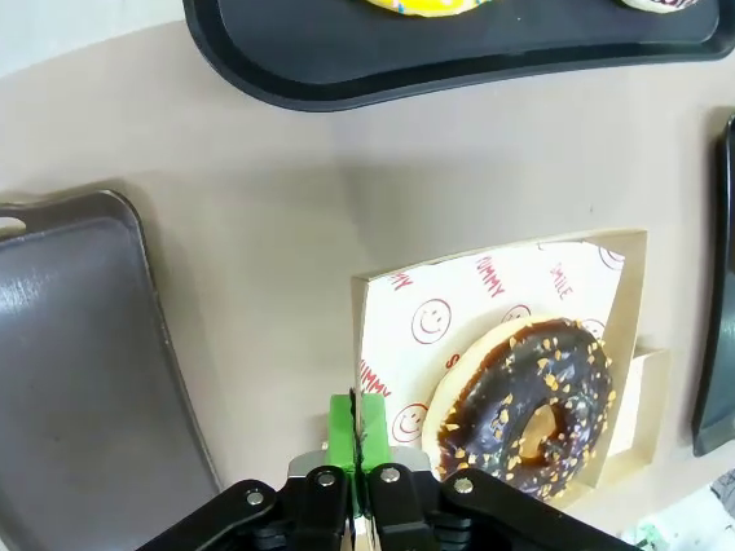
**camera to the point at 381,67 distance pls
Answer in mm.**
279 millimeters

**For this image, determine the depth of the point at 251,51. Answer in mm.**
262 millimeters

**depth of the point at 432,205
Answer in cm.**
32.9 centimeters

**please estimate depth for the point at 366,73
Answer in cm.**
28.0 centimeters

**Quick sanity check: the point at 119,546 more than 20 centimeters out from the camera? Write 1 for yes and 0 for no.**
1

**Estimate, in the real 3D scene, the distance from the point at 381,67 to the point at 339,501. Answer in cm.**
25.8 centimeters

